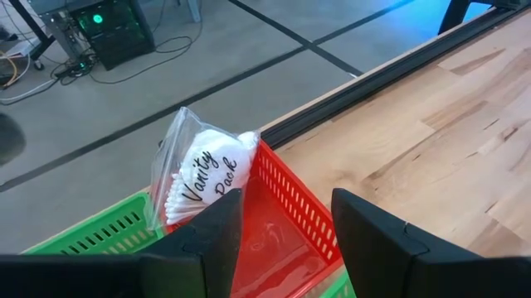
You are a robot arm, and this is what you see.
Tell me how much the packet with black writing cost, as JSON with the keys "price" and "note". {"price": null, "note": "The price can't be told from this photo."}
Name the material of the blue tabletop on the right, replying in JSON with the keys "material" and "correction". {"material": "wood or a wood-look surface", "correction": "The tabletop on the right is light brown, not blue."}
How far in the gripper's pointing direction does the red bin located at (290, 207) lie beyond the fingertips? Roughly 0.126 m ahead of the tips.
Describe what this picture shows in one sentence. A dark two-fingered gripper is over a red basket with a clear plastic packet labelled "Vanity Pack" at its edge, next to a green basket and a light wooden surface, with a grey floor behind.
